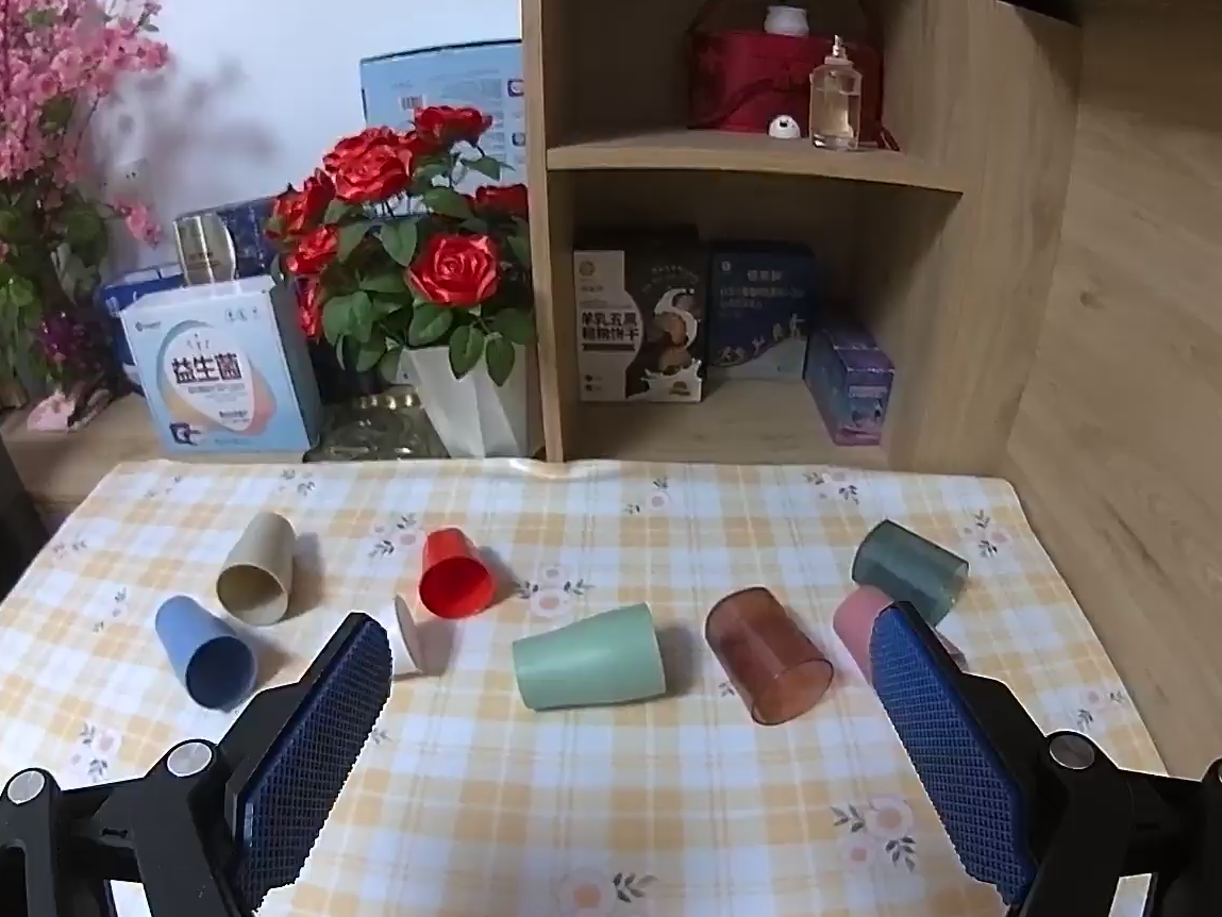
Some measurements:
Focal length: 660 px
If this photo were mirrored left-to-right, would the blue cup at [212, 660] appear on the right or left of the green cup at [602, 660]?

right

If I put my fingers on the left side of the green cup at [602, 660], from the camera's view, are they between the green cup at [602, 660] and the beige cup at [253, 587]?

yes

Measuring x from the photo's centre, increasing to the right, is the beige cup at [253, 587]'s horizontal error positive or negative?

negative

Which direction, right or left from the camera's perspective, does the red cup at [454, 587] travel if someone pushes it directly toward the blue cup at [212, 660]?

left

